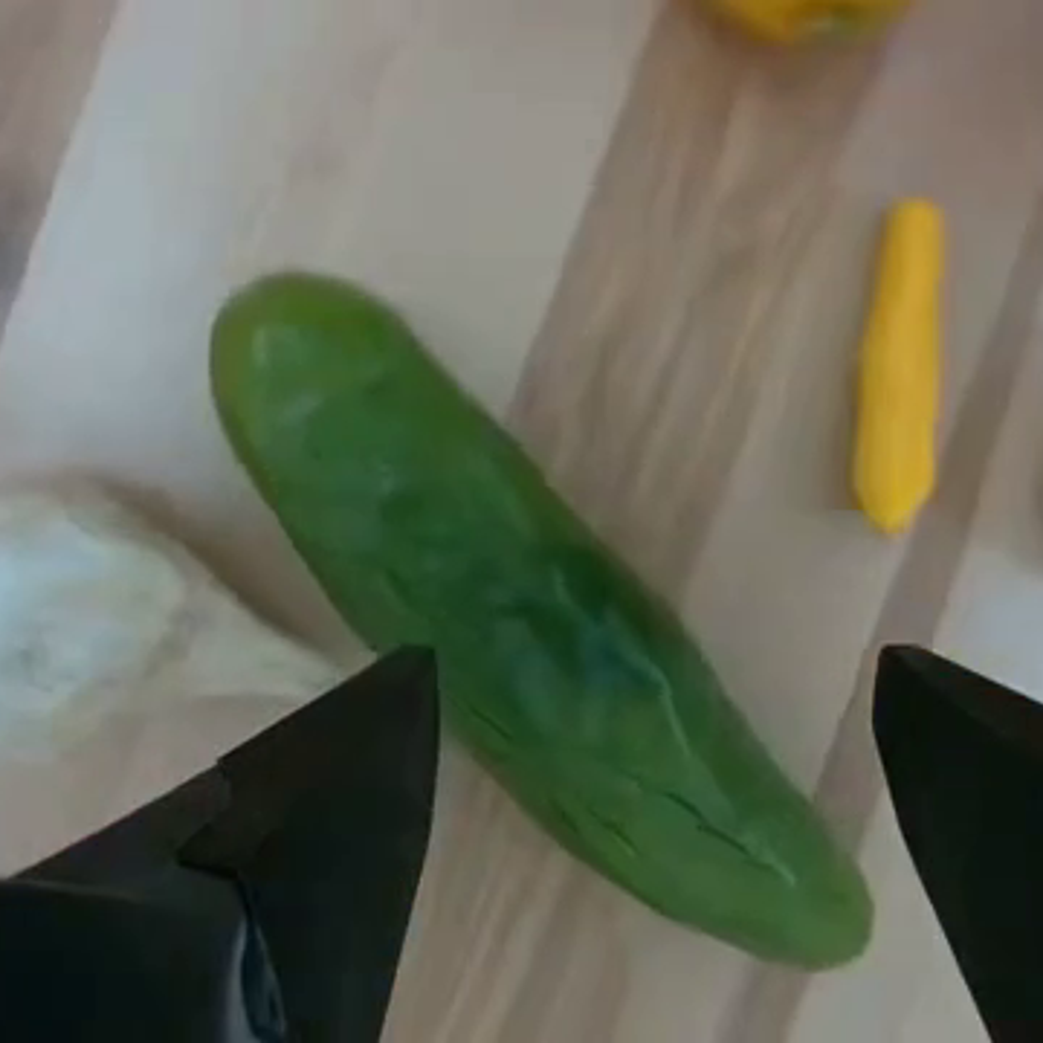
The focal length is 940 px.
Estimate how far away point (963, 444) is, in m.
0.20
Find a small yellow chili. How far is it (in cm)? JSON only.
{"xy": [893, 366], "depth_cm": 18.4}
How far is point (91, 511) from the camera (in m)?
0.14
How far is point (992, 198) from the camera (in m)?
0.20
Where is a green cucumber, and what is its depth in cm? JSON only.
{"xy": [517, 627], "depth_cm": 14.7}
